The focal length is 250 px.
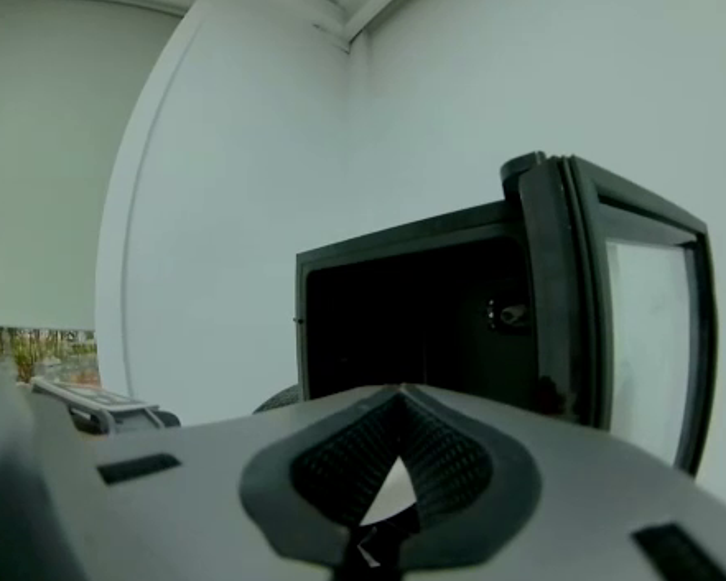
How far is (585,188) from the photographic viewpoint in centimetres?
9.9

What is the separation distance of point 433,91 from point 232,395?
1.469 meters

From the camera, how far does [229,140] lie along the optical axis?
34.83 inches

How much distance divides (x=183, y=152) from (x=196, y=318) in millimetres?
626

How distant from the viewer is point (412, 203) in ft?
3.069

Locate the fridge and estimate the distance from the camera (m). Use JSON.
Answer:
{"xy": [402, 313], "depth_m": 0.517}

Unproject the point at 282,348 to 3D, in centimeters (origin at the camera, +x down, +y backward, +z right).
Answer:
(23.4, -100.1, -32.6)

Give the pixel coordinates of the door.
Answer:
(647, 313)

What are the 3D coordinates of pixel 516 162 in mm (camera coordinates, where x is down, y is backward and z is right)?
(-88, -137, 105)

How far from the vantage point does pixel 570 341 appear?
108 millimetres

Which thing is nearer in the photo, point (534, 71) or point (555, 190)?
point (555, 190)

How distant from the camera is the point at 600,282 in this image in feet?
0.317

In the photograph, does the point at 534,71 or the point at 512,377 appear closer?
the point at 512,377

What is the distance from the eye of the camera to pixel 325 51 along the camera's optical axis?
1155 millimetres

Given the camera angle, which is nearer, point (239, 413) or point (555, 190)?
point (555, 190)

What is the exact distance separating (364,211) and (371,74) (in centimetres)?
88.2

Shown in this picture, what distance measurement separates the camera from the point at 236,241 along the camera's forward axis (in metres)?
0.915

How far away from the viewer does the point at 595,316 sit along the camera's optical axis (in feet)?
0.323

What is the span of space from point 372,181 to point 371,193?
0.186 feet
